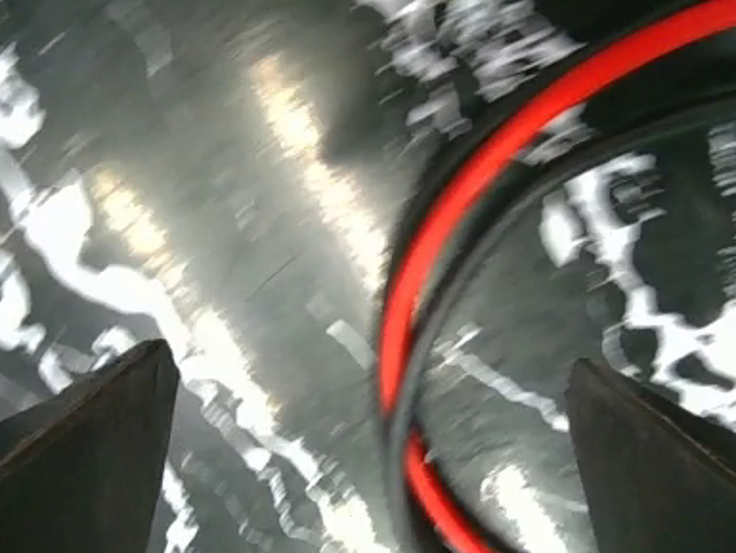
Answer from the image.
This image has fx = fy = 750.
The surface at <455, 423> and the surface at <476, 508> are 3.4cm apart.
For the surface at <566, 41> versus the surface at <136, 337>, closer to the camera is the surface at <566, 41>.
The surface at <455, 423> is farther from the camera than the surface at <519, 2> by 6.0cm.
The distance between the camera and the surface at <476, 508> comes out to 23.7cm.
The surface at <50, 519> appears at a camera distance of 9.2cm.
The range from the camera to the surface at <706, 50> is 15.8cm.
